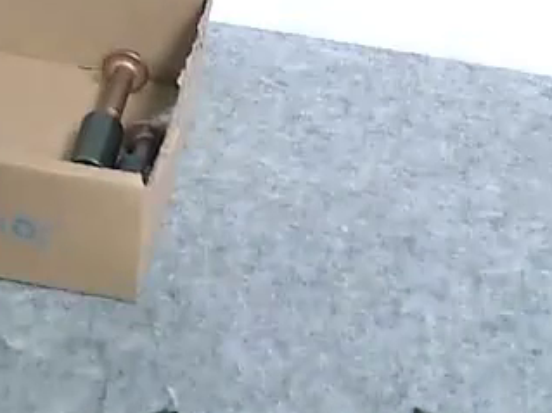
distance camera the spot at (481, 2)
Answer in m. A rough figure will do.
0.44
camera to the spot at (241, 393) distance pls
Answer in m. A rough figure will do.
0.24
What's the depth to the spot at (345, 403), in m? A rough figure will do.
0.24
I need to know which is nearer the camera, the spot at (175, 38) or the spot at (146, 247).
spot at (146, 247)
How far do you reckon the spot at (175, 38) is from the spot at (481, 2), in m? A rough figure will do.
0.17
Please tell me the depth of the spot at (244, 343) as seen from the camera. Answer in m. A rough figure will do.
0.26
